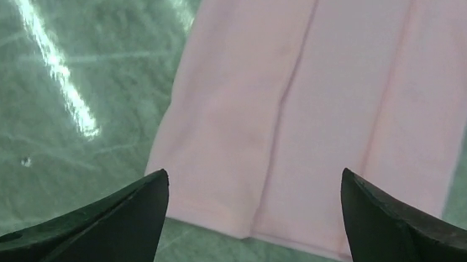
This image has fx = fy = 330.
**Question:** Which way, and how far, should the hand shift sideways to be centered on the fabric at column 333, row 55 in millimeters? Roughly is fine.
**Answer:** right: 68 mm

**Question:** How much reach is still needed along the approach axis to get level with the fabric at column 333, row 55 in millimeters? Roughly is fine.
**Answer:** approx. 171 mm

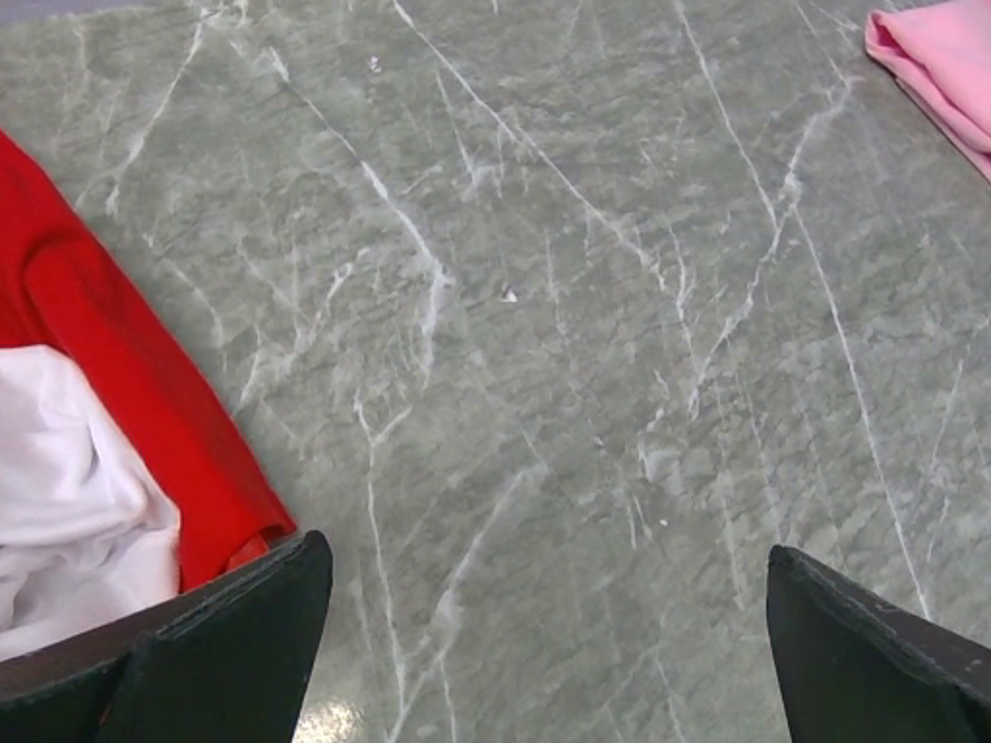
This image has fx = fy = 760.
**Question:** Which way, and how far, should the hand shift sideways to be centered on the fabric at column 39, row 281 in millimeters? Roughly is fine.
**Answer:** left: 211 mm

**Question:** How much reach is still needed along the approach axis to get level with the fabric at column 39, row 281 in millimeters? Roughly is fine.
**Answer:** approx. 165 mm

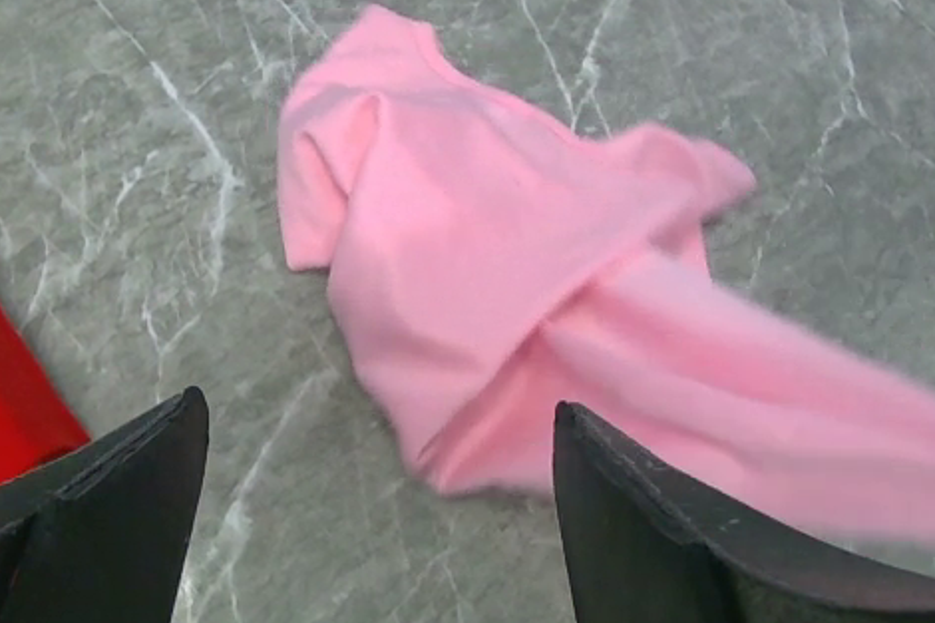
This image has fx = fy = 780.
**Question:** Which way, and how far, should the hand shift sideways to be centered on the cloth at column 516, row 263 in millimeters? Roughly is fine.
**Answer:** right: 58 mm

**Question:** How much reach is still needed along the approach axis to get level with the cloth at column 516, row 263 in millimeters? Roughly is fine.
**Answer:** approx. 197 mm

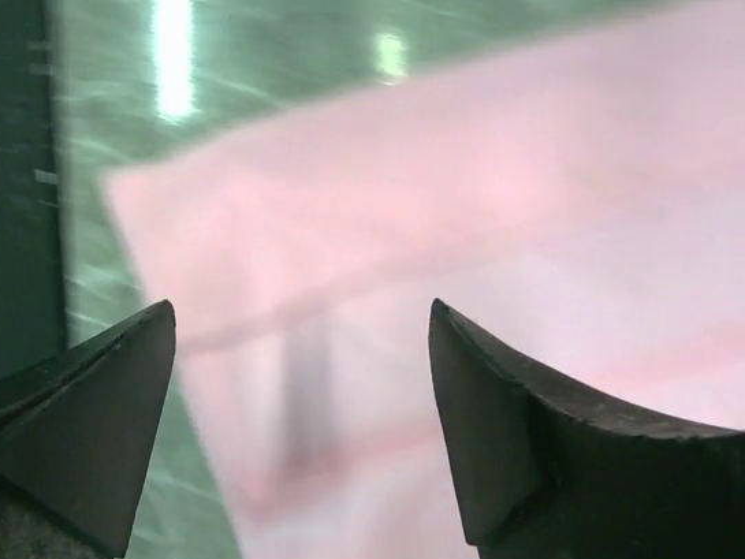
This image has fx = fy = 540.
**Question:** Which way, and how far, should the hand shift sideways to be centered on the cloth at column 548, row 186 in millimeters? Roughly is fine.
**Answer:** right: 125 mm

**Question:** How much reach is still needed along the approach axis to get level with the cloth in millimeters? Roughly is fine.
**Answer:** approx. 124 mm

